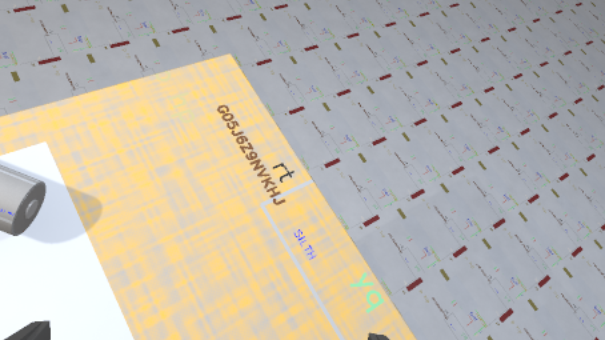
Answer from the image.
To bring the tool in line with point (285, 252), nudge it right.
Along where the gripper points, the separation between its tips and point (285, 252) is 6.2 inches.
